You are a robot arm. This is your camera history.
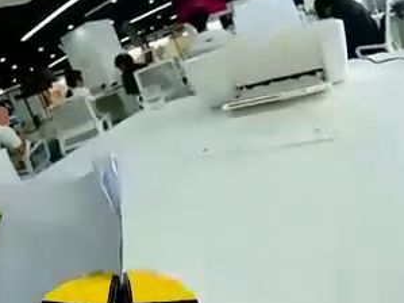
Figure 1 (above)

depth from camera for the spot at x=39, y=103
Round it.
Estimated at 427 centimetres.
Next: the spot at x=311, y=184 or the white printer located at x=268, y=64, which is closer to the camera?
That would be the spot at x=311, y=184.
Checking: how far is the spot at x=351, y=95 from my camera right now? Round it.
Somewhere near 51 centimetres.
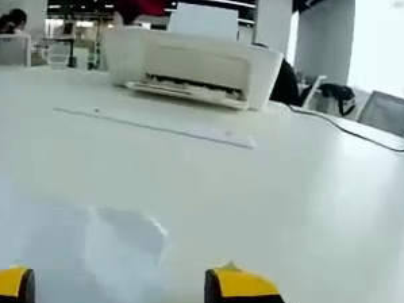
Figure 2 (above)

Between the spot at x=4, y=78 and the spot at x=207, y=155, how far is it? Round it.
Close to 61 centimetres.
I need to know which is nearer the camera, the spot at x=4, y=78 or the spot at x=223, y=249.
The spot at x=223, y=249 sits closer.
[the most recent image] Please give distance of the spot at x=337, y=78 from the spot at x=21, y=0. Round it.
Looks like 603 centimetres.
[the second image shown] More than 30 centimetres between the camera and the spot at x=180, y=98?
Yep.
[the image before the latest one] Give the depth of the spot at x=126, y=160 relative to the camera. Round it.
Maybe 58 centimetres.
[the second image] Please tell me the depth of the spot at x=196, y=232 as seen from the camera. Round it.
The spot at x=196, y=232 sits about 17 centimetres away.
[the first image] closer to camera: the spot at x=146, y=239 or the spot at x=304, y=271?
Closer: the spot at x=304, y=271
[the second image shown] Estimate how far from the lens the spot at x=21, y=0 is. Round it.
Depth: 422 centimetres.
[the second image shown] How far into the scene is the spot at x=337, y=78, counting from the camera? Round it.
About 429 centimetres.
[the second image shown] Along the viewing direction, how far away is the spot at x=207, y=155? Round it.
I'd estimate 32 centimetres.
